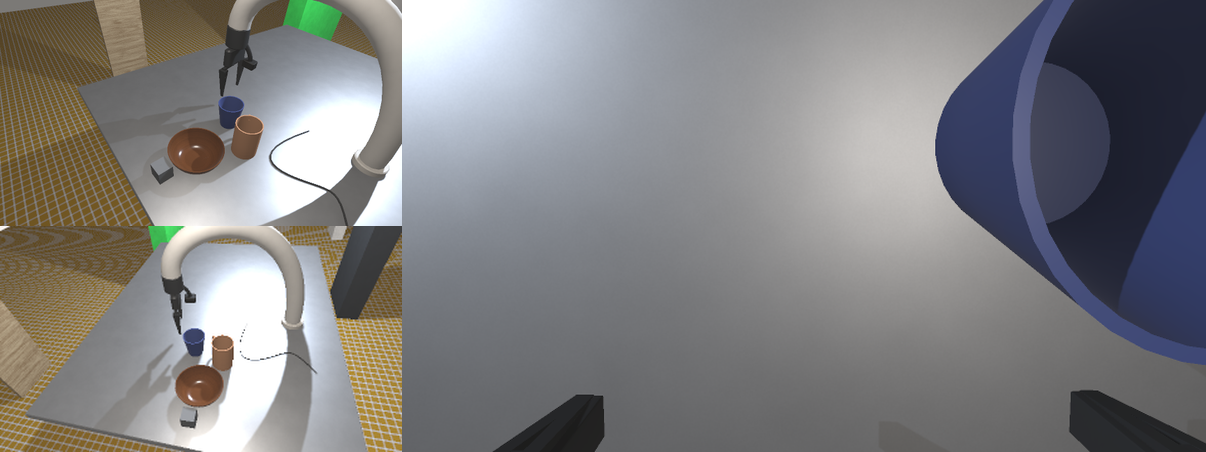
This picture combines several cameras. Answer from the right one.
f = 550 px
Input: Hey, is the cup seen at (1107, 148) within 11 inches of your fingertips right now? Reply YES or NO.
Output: YES
